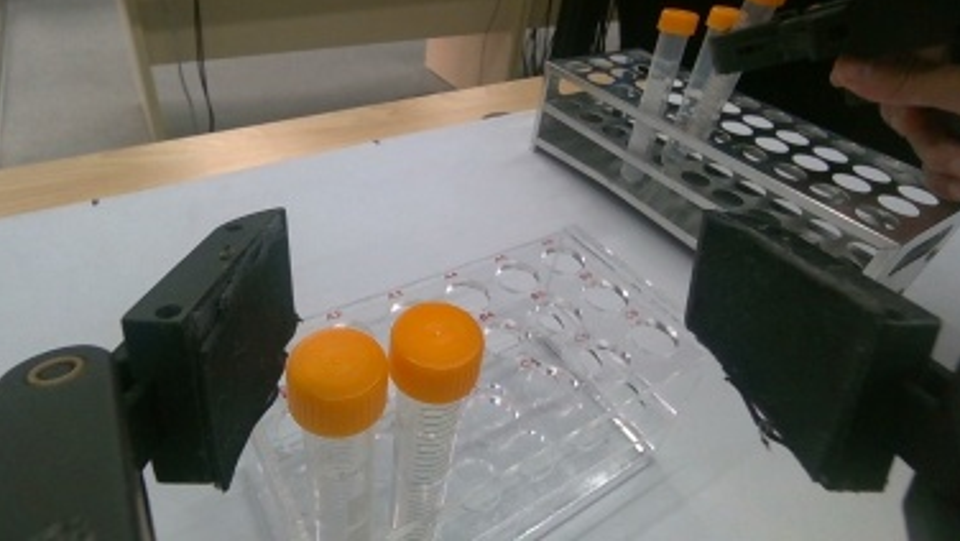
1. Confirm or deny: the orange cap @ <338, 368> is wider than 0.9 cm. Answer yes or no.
Yes.
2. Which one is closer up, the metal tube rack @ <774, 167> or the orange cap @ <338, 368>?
orange cap
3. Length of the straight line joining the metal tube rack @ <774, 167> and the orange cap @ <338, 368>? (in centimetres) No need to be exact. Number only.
29
